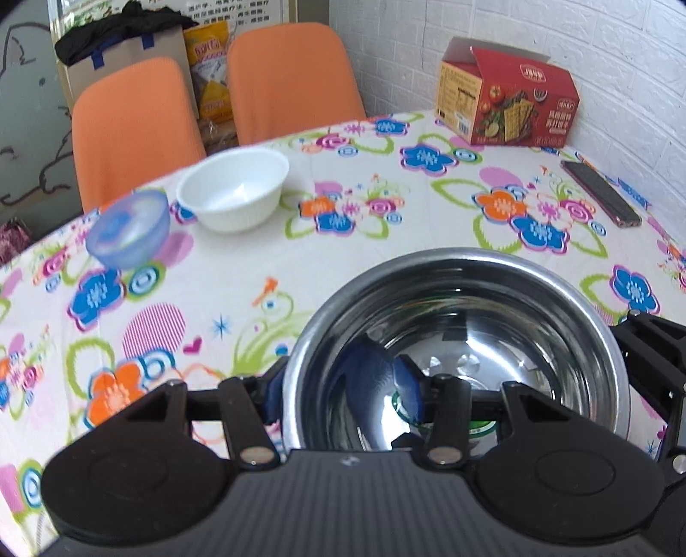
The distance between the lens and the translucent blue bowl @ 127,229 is 28.7 centimeters.
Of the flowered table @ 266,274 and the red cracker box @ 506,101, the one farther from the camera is the red cracker box.
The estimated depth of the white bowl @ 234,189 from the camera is 32.2 centimeters.
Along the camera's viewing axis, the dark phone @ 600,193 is 35.7 centimeters out.
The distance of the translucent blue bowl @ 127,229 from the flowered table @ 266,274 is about 18.9 centimeters.
